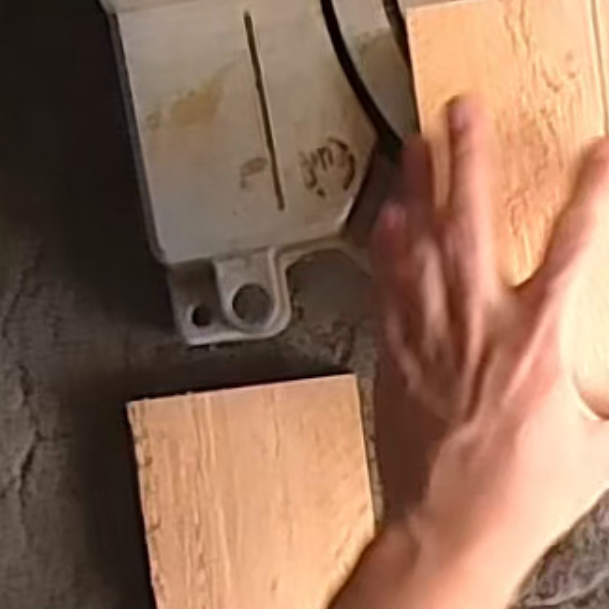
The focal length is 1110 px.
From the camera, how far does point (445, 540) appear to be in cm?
38.2

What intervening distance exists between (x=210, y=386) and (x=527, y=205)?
183 millimetres

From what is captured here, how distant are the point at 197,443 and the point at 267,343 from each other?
0.061 m

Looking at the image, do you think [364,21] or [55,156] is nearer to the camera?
[364,21]

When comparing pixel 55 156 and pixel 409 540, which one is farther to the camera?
pixel 55 156

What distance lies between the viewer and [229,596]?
54.6cm

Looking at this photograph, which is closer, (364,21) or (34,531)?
(364,21)

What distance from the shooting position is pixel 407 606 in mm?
367

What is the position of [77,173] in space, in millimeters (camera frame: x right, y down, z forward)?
(-115, -66, 570)

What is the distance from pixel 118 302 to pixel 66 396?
5.5 centimetres

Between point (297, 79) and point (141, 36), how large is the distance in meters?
0.068

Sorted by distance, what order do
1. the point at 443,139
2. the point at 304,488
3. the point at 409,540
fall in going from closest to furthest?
the point at 409,540, the point at 443,139, the point at 304,488

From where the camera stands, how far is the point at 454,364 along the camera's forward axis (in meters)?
0.416

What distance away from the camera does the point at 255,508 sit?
0.546 m

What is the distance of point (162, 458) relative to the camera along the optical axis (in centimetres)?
54.4

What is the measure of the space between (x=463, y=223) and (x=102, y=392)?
0.229m

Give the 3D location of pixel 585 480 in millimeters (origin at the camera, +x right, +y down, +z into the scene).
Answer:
(105, 66, 411)

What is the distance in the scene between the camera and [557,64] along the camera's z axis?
0.447m

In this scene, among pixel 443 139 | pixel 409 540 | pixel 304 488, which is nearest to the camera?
pixel 409 540

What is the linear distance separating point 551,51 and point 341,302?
17.3 cm

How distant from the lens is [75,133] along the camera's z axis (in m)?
0.569

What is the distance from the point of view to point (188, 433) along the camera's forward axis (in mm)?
544

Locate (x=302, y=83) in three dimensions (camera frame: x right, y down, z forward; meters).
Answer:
(-0.001, -0.094, 0.479)
